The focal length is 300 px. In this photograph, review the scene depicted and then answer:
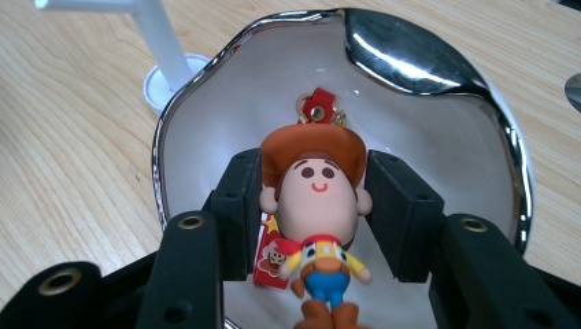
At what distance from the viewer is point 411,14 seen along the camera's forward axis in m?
0.265

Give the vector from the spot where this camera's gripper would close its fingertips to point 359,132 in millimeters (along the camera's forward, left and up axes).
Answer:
(56, -30, 25)

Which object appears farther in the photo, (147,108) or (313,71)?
(147,108)

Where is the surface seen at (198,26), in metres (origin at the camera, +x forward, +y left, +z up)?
(0.274, 0.085, 0.127)

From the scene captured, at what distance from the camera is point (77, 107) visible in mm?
239

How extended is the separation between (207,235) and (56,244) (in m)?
0.184

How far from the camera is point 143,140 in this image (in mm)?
221

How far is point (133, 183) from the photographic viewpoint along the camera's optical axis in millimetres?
205

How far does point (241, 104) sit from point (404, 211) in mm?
97

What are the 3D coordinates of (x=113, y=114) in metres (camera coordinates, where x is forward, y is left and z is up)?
(0.234, 0.140, 0.039)

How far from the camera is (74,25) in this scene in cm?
28.6

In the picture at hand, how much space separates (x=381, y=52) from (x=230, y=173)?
5.7 centimetres

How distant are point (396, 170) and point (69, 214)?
0.697 feet

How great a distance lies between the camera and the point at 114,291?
63 millimetres

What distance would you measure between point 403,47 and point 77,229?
21.6cm

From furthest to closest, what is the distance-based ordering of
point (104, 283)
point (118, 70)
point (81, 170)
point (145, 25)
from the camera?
1. point (118, 70)
2. point (81, 170)
3. point (145, 25)
4. point (104, 283)

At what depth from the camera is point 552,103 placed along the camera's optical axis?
21.5 centimetres

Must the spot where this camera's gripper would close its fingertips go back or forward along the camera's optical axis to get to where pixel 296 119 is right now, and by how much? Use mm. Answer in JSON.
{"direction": "forward", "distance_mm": 54}

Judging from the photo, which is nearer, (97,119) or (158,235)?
(158,235)

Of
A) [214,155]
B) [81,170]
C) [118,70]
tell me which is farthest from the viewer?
[118,70]

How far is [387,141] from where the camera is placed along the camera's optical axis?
15.9 cm

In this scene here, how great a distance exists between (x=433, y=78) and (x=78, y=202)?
0.737ft

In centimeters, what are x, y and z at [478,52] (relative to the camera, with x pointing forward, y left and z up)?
(24.1, -15.4, 9.1)

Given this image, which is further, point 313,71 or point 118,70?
point 118,70

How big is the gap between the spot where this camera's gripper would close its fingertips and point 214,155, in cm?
5.8

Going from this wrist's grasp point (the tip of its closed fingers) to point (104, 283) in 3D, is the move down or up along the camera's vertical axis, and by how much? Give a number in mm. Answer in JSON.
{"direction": "down", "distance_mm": 19}

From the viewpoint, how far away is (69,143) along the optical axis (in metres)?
0.224
